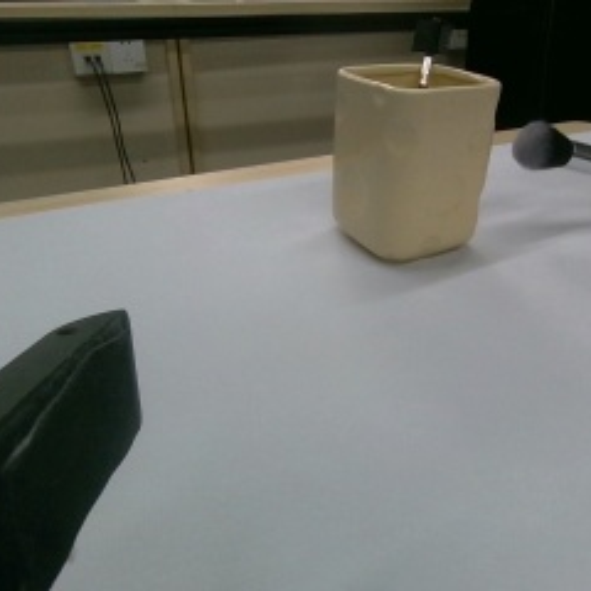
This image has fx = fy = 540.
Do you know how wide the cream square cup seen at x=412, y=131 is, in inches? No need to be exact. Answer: ~4 inches
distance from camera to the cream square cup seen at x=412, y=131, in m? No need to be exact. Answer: ~0.30 meters
